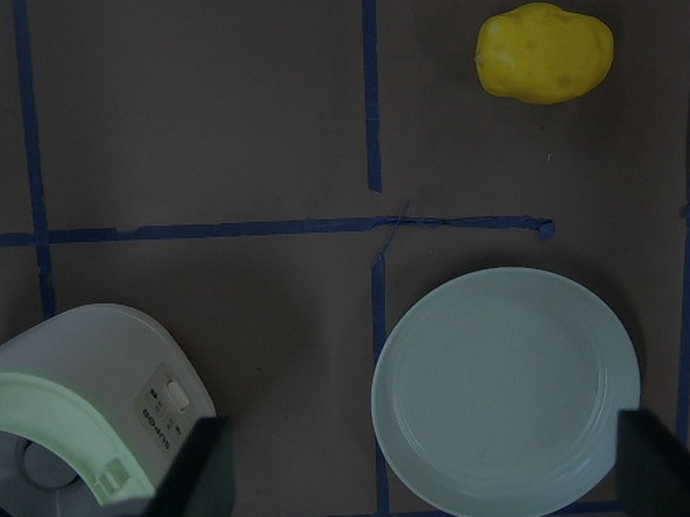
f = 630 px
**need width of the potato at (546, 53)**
about 6.4cm

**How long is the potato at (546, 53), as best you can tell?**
about 9.0cm

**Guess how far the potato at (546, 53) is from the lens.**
about 39.7cm

